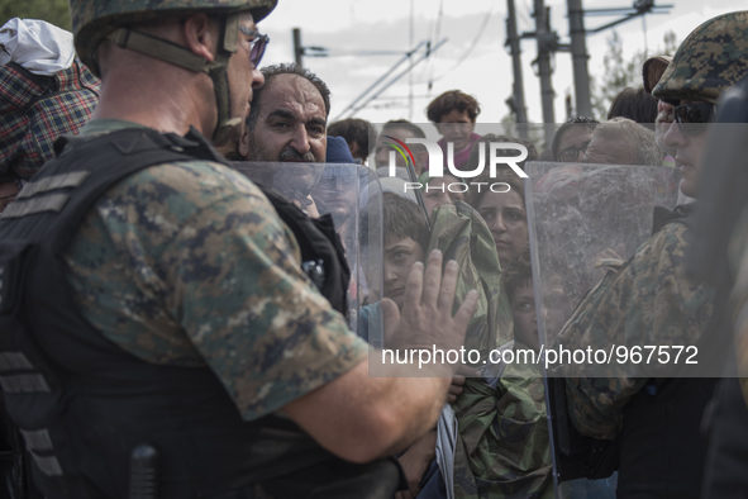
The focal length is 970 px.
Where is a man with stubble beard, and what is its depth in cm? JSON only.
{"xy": [289, 128], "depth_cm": 182.2}
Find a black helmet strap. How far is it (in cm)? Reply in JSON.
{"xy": [194, 63], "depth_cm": 111.7}
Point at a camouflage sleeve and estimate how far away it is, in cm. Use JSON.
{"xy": [209, 284], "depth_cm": 96.4}
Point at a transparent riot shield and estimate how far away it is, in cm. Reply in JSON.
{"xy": [343, 214], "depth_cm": 140.0}
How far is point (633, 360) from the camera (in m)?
1.205
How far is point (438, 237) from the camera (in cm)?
158.4
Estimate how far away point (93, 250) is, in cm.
100.0
